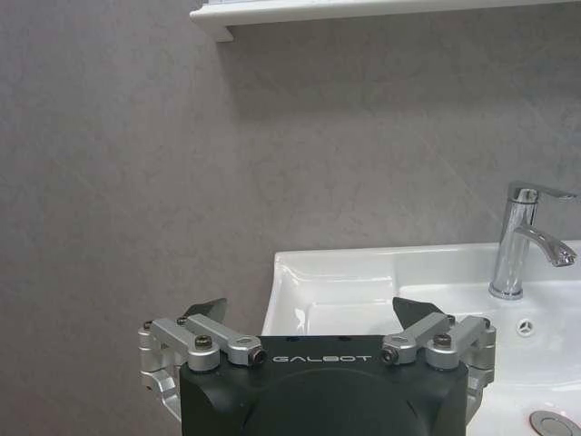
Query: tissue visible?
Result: no
